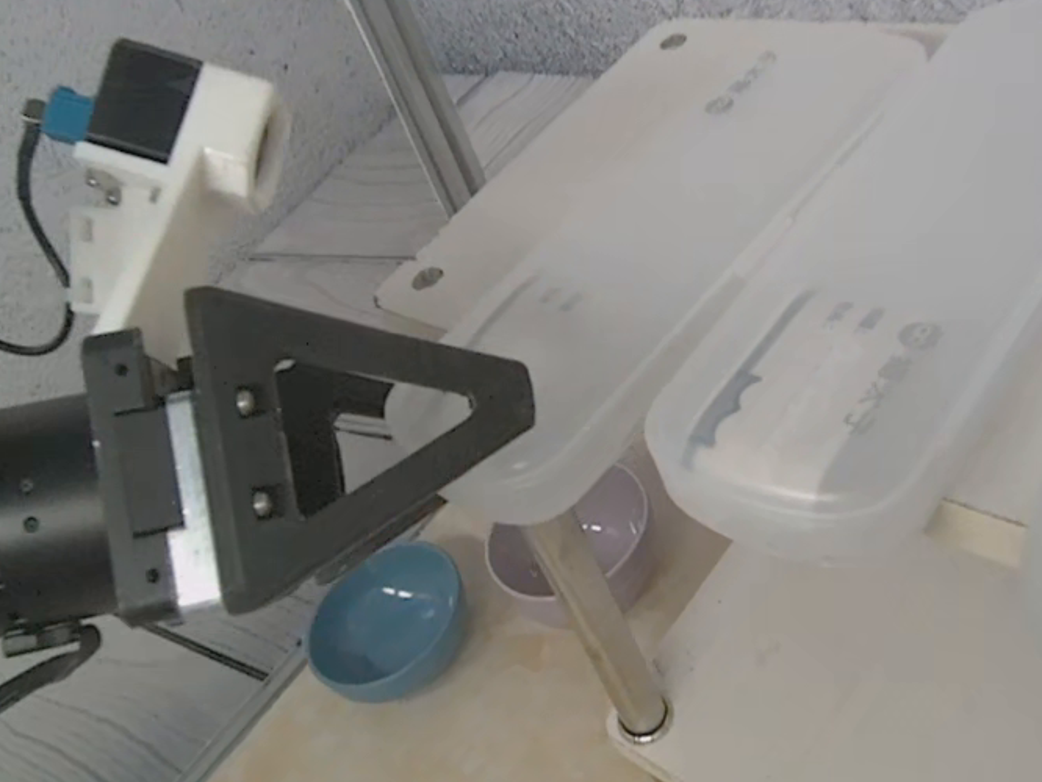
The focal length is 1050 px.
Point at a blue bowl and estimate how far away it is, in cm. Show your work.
Location: (390, 610)
Endpoints: (321, 678), (459, 575)
Size in the image = sqrt((459 - 321)**2 + (678 - 575)**2) = 172 px
True size ~ 11.0 cm
Depth = focal length * true size / size in the image = 1050 * 11.0 / 172 = 67.2 cm
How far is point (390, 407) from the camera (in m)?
0.26
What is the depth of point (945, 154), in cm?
32.5
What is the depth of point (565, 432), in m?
0.30
